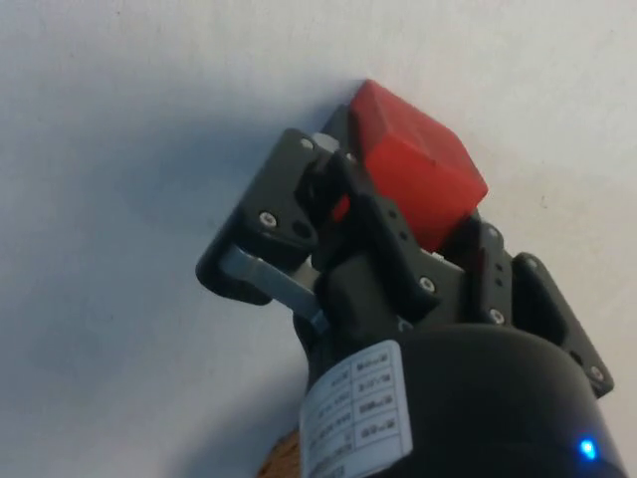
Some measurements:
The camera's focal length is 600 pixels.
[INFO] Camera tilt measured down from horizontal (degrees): 52°
